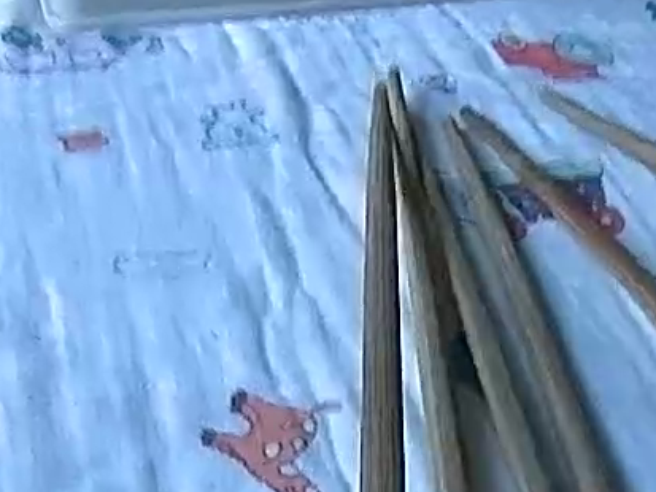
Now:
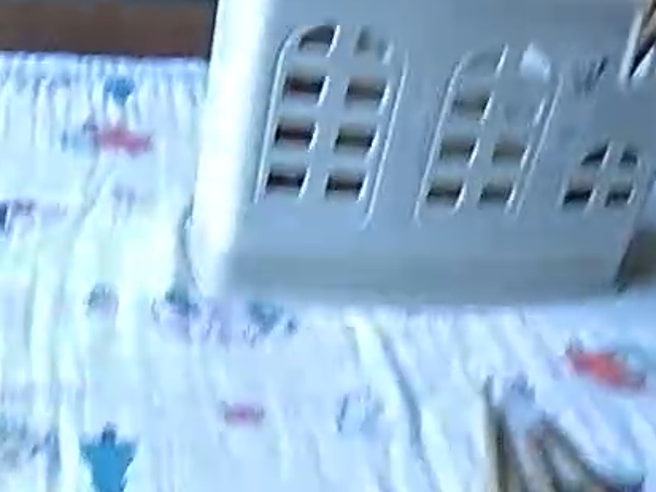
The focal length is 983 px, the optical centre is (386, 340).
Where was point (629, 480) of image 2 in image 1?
[585, 172]
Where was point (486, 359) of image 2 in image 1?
[395, 54]
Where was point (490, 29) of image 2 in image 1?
out of view
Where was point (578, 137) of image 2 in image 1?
out of view
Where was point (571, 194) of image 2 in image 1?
out of view
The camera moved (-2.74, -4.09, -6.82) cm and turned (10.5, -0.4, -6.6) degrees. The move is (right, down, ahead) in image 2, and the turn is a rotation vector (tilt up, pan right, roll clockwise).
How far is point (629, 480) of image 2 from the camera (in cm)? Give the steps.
Same point in image 1: (585, 172)
Lens distortion: too large to triangulate
Depth ≈ 34.4 cm
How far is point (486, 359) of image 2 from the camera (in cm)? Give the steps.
Same point in image 1: (395, 54)
Lens distortion: too large to triangulate
Depth ≈ 38.6 cm
